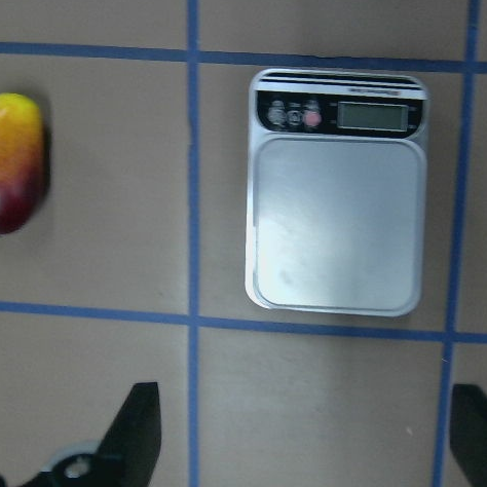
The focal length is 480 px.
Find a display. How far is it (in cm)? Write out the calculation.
Pixel: (353, 116)
Opposite edges: (338, 114), (407, 118)
Apparent size = √((407 - 338)² + (118 - 114)²) = 69 px
Actual size ≈ 5.8 cm
Depth = focal length · actual size / apparent size = 480 · 5.8 / 69 = 40.3 cm
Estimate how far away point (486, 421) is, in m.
0.122
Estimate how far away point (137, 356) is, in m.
0.466
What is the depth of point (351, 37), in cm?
41.8
